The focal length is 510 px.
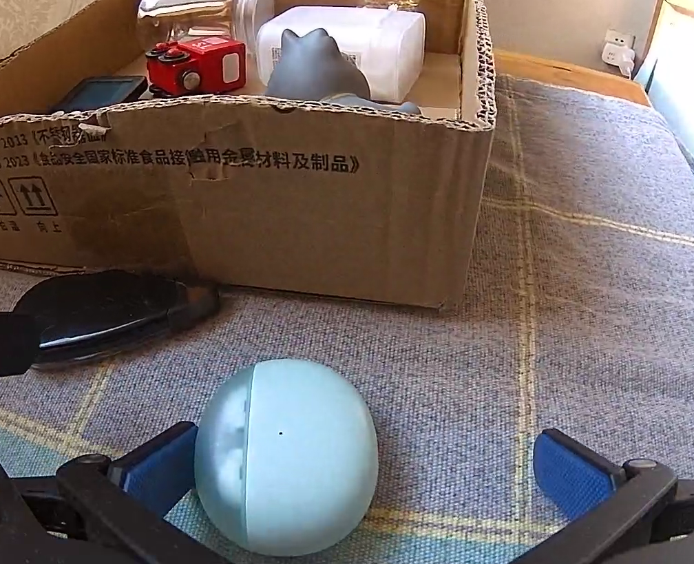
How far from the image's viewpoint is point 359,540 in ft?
0.427

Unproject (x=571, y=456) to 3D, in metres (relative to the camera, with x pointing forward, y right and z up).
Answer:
(0.107, 0.052, -0.041)

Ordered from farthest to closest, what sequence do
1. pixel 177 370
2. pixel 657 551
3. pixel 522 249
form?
pixel 522 249 → pixel 177 370 → pixel 657 551

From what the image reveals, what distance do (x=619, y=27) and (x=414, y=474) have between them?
1.437 meters

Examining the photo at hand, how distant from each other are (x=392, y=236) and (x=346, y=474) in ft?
0.243

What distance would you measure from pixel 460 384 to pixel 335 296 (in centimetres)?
5.7

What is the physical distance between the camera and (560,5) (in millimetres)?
1137

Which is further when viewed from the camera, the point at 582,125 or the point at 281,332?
the point at 582,125

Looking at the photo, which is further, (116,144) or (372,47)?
(372,47)

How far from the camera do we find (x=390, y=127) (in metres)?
0.131

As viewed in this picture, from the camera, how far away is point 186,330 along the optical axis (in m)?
0.183

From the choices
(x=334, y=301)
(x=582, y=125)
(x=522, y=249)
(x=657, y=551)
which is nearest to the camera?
(x=657, y=551)

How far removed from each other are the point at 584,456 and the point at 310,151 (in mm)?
106

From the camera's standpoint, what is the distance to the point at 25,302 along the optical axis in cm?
17.7

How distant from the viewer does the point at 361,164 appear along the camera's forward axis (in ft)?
0.465

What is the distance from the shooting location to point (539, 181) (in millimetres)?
249

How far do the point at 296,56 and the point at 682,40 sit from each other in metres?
1.129

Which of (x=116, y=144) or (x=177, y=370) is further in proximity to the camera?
(x=177, y=370)

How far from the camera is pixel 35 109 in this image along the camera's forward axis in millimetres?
252

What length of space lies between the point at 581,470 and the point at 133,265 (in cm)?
17.0

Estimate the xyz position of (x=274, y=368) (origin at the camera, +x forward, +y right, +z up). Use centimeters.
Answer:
(13.2, -1.9, -2.2)

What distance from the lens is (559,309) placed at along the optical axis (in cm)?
18.7

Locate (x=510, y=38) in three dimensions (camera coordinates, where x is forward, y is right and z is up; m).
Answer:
(1.237, 0.436, 0.668)
